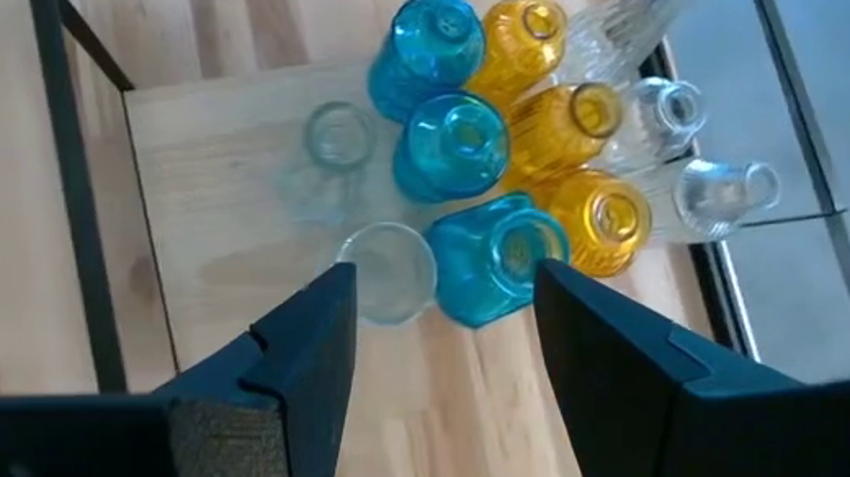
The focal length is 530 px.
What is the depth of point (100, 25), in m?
0.41
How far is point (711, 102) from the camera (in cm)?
160.4
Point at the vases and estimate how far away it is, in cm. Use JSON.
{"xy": [494, 178], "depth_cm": 32.2}
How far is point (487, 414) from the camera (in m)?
0.43
